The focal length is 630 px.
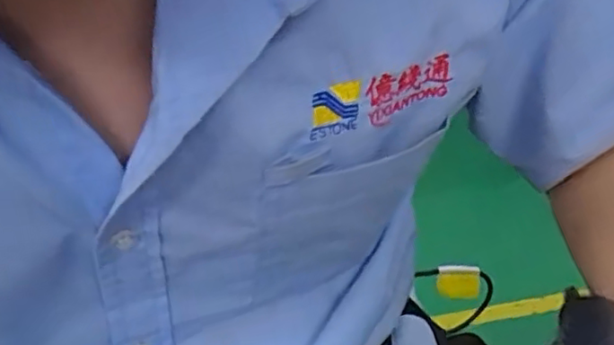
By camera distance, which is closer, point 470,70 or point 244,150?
point 244,150

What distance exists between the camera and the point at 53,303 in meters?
0.274

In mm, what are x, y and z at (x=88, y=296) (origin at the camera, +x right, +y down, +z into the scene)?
(-98, 55, 281)

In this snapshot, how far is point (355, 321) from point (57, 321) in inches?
5.94

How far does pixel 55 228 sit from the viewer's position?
25.0cm

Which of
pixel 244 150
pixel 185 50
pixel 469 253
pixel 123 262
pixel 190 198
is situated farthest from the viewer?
pixel 469 253

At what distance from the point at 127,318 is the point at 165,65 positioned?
16.1 centimetres

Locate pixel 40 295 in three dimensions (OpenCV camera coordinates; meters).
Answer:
(-0.114, 0.052, 0.267)

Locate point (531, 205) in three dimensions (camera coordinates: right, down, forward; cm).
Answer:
(21.0, 3.1, 58.4)

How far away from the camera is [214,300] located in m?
0.311

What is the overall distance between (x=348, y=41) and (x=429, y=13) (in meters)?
0.035

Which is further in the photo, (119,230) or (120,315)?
(120,315)

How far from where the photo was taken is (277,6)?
184mm

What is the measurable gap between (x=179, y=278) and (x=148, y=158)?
0.105 metres

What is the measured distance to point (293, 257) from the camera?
0.297m

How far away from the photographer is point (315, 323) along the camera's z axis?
0.348 metres

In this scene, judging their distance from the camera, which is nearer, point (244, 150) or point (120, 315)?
point (244, 150)

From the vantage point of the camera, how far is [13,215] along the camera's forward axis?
0.239 meters

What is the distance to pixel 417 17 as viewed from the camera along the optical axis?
232mm

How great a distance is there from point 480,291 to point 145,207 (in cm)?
43.3

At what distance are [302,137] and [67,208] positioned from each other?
0.315ft

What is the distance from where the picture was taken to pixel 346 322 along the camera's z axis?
338 millimetres

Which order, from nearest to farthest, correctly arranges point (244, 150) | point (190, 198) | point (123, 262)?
point (244, 150) → point (190, 198) → point (123, 262)
